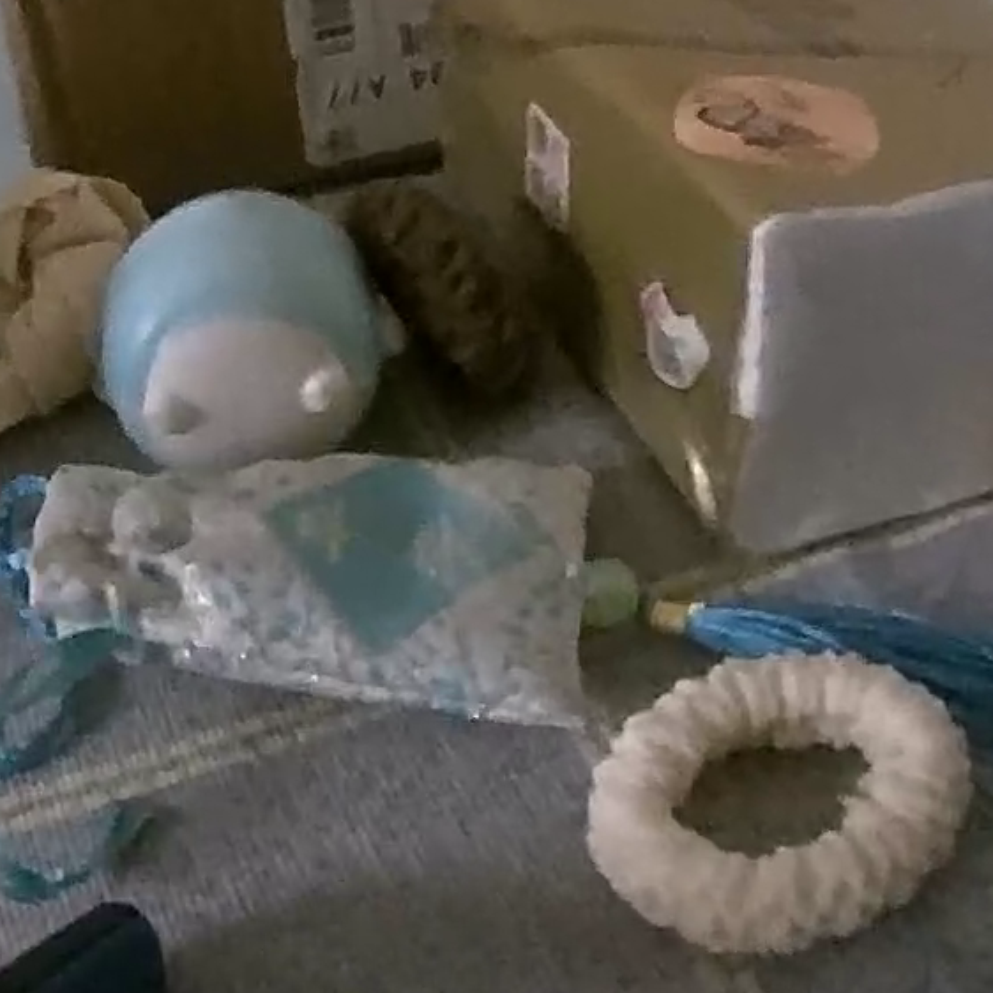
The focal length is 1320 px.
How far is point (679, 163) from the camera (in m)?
0.171
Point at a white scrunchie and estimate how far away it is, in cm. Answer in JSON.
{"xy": [870, 861], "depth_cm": 14.9}
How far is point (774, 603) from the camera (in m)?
0.189
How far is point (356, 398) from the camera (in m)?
0.199
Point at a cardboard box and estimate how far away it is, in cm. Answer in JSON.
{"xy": [879, 255], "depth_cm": 16.7}
